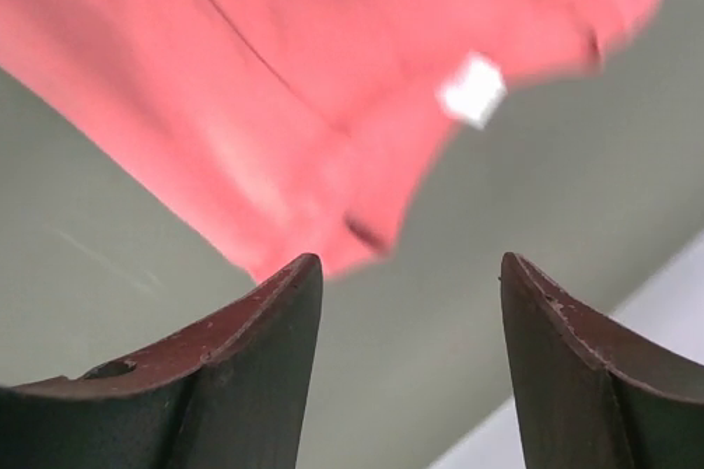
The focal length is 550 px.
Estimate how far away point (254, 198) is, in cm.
24.4
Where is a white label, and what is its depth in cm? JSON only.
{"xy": [475, 91], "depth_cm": 26.5}
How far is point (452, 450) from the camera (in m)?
0.40
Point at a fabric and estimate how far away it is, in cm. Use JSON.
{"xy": [248, 18], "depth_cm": 21.7}
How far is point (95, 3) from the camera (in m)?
0.20
